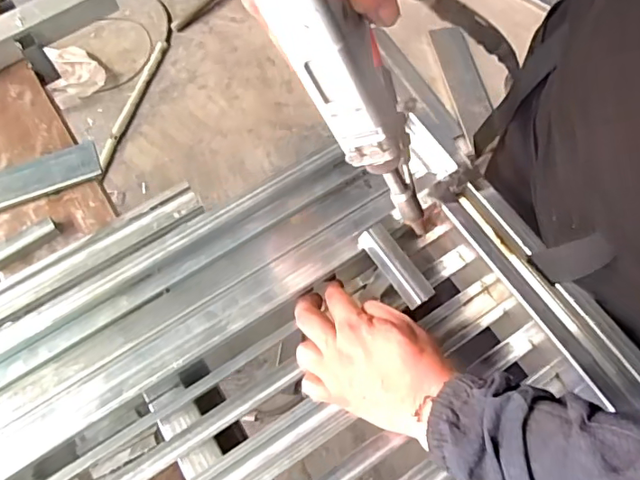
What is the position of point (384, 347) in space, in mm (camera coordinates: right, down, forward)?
(53, 90, 438)

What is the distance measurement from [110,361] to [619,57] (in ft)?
1.51

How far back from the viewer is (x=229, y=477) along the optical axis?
467 mm

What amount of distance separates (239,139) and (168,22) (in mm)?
492

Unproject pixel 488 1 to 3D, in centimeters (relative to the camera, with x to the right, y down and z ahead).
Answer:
(52.5, -74.5, 163.5)

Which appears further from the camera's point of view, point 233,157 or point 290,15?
point 233,157

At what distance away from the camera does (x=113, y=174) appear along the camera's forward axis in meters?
1.40

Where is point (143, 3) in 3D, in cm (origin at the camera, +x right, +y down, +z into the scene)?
(-55.7, -74.6, 160.0)

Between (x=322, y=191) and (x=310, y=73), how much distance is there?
262mm

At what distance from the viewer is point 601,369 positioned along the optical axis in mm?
472

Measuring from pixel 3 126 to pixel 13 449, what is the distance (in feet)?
1.35

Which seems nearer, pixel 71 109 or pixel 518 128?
pixel 518 128

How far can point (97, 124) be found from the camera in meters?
1.46

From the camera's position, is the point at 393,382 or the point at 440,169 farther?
the point at 440,169

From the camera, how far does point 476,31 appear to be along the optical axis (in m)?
1.11

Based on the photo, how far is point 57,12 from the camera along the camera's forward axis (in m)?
0.66

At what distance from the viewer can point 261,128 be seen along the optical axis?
1.43m

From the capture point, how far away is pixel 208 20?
1568mm

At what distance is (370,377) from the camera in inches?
17.43

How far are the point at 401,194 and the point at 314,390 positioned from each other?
0.20m

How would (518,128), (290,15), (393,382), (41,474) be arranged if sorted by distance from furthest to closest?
1. (518,128)
2. (41,474)
3. (393,382)
4. (290,15)

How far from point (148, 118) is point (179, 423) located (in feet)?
3.72

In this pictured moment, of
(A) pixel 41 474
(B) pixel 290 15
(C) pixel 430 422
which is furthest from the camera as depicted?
(A) pixel 41 474
